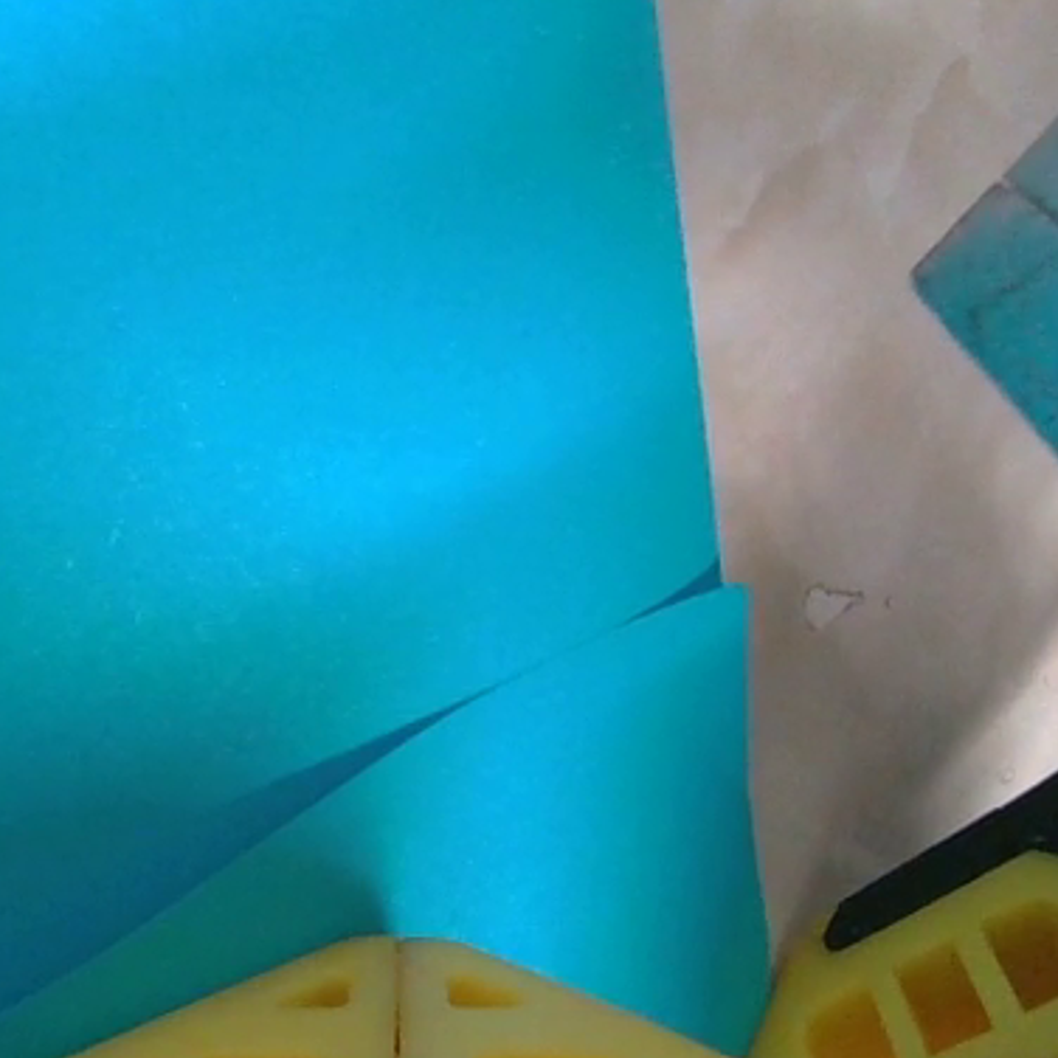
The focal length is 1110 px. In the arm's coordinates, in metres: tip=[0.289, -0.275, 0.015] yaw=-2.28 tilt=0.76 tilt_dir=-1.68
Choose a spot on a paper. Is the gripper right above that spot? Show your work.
Paper: at (102, 364)
Going straight down, the gripper lands at: (381, 988)
Gap right in the image ≈ -0.025 m
Gap up in the image ≈ 0.051 m
Image right, in the arm's axes = (cos(yaw), sin(yaw)) = (cos(-2.28), sin(-2.28)) = (-0.651, -0.759)
Image up, in the arm's axes = (-sin(yaw), cos(yaw)) = (0.759, -0.651)
Move = gap right * image right + gap up * image up = -0.025 * (-0.651, -0.759) + 0.051 * (0.759, -0.651) = (0.055, -0.014) m
New position = tip + move = (0.289, -0.275) + (0.055, -0.014) = (0.344, -0.289) m
Distance to move = sqrt(0.055^2 + (-0.014)^2) = 0.057 m
Lined up (within 0.02 m)? 0.057 >= 0.02, so no
